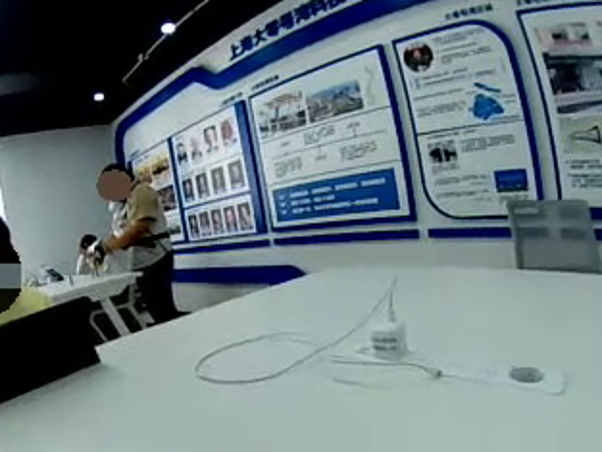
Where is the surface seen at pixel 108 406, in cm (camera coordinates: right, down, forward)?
(-22.7, 20.7, 40.2)

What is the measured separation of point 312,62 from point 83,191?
10.694ft

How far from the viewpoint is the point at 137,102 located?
4151 millimetres

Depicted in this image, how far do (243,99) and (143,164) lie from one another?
178.4 centimetres

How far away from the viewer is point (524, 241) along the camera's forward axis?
1.576 meters

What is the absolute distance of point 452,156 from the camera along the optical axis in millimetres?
2100

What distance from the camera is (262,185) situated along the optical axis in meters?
3.091

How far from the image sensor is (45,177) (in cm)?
405.4

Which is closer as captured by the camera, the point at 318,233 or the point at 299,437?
the point at 299,437

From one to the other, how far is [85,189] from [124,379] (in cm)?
459.9

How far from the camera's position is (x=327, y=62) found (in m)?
2.526

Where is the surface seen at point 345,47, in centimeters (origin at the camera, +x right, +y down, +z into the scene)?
(30.6, -115.7, 241.3)

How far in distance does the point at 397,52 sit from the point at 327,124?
0.678m

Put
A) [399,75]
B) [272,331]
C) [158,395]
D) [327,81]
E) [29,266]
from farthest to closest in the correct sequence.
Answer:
[29,266] → [327,81] → [399,75] → [272,331] → [158,395]

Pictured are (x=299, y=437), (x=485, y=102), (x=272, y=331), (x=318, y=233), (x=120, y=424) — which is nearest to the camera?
(x=299, y=437)

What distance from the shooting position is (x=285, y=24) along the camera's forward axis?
8.824 ft

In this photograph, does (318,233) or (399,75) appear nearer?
(399,75)

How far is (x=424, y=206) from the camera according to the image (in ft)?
7.422

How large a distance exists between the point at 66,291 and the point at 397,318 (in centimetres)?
196.9

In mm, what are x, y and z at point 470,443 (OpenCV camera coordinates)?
(139, 159, 264)

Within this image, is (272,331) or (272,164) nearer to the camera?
(272,331)

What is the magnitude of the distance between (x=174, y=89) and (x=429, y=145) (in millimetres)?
2564

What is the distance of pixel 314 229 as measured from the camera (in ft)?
9.307
